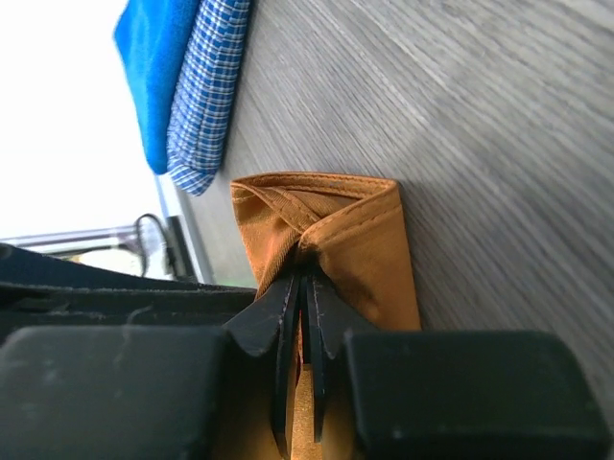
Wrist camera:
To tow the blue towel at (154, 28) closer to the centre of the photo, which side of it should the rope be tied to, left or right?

right

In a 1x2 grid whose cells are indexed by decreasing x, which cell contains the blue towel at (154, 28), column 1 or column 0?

column 1

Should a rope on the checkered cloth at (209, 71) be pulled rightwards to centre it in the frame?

yes

